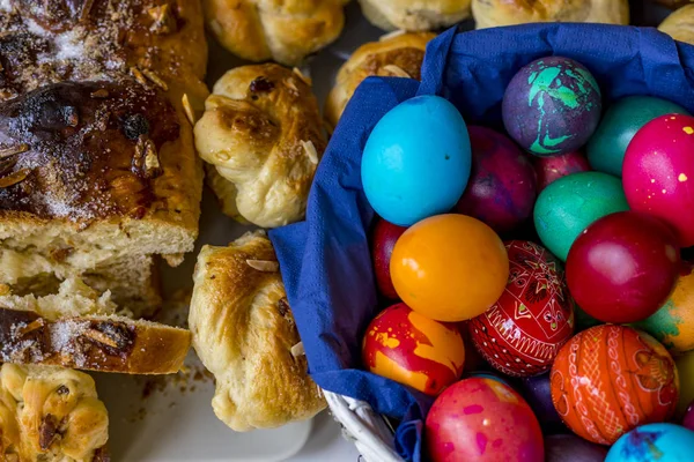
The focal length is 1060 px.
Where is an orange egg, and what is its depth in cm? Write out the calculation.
Position in the image: (449, 267)
Edge pixels: (391, 266), (508, 269)
Apparent size = √((508 − 391)² + (269 − 266)²) = 117 px
Actual size ≈ 4.9 cm
Distance from the camera = focal length × actual size ÷ apparent size = 1060 × 4.9 ÷ 117 = 44.4 cm
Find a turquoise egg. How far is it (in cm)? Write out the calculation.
Position in the image: (416, 161)
Edge pixels: (391, 222), (442, 98)
Apparent size = √((442 − 391)² + (222 − 98)²) = 134 px
Actual size ≈ 5.8 cm
Distance from the camera = focal length × actual size ÷ apparent size = 1060 × 5.8 ÷ 134 = 45.9 cm
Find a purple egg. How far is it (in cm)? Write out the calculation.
Position in the image: (497, 181)
Edge pixels: (488, 128), (506, 231)
Apparent size = √((506 − 488)² + (231 − 128)²) = 105 px
Actual size ≈ 4.7 cm
Distance from the camera = focal length × actual size ÷ apparent size = 1060 × 4.7 ÷ 105 = 47.4 cm
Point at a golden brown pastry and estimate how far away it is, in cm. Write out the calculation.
Position in the image: (249, 336)
Edge pixels: (226, 248), (274, 426)
Apparent size = √((274 − 226)² + (426 − 248)²) = 184 px
Actual size ≈ 8.8 cm
Distance from the camera = focal length × actual size ÷ apparent size = 1060 × 8.8 ÷ 184 = 50.7 cm
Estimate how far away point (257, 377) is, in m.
0.498
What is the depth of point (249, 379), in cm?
49.9
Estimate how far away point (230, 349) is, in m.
0.499
